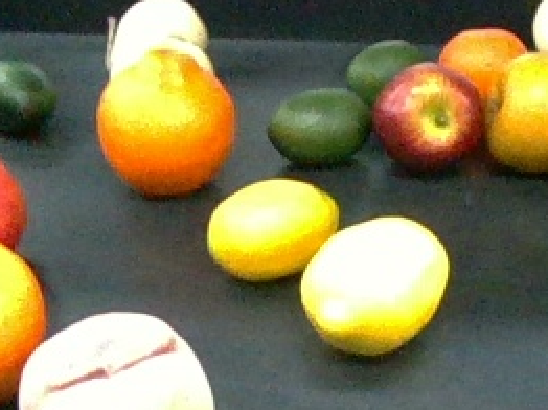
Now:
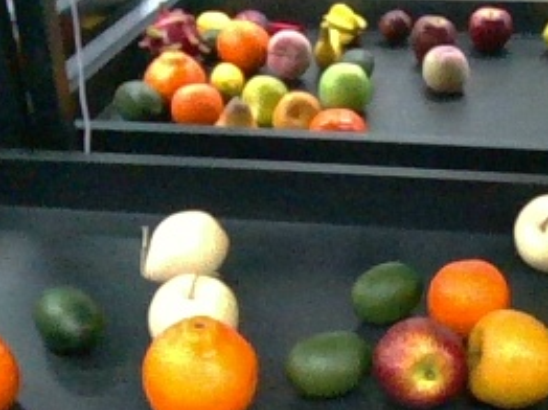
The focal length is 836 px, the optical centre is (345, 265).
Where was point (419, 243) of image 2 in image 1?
hidden
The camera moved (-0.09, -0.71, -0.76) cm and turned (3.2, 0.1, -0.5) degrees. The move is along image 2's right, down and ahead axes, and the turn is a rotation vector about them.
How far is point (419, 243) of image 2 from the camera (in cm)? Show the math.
Same point in image 1: hidden, so can't triangulate
Depth by eye ≈ 99.7 cm
